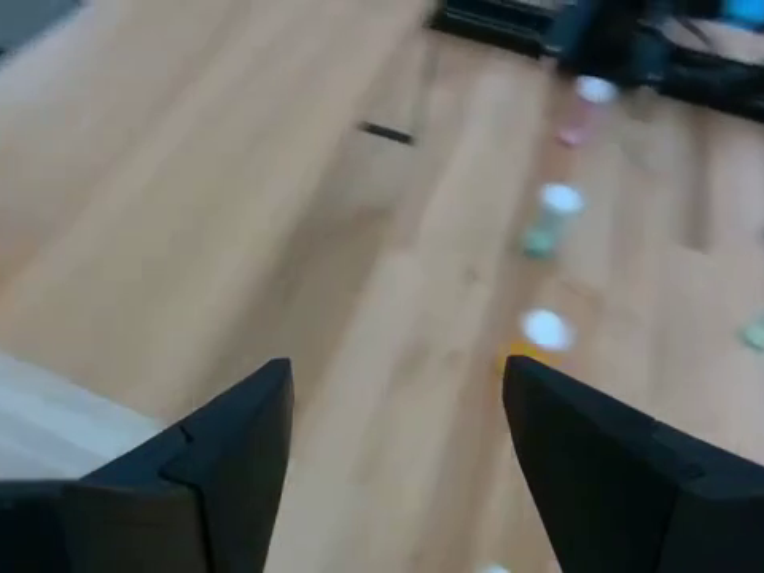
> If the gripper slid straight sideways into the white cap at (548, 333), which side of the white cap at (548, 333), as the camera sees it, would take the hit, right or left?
Left.
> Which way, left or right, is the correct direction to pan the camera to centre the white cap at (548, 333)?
Right.
